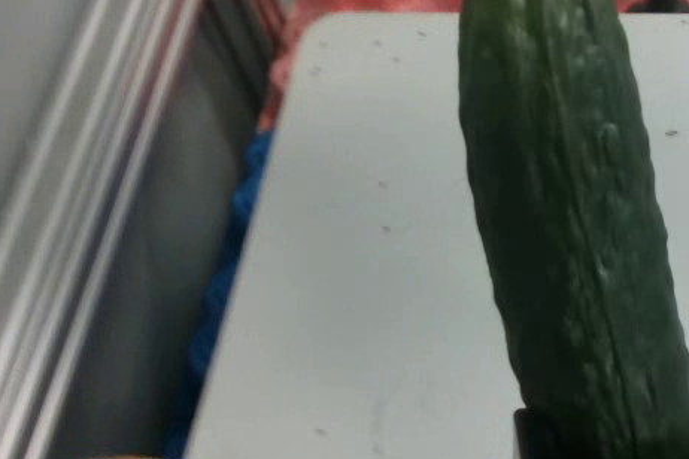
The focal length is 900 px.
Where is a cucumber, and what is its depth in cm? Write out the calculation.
Position in the image: (571, 230)
Edges: (494, 289), (667, 257)
Size in the image = √((667 - 494)² + (289 - 257)²) = 176 px
True size ≈ 3.0 cm
Depth = focal length × true size / size in the image = 900 × 3.0 / 176 = 15.3 cm
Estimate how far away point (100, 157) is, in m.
0.59
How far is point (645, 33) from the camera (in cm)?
59.1
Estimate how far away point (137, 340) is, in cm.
68.4
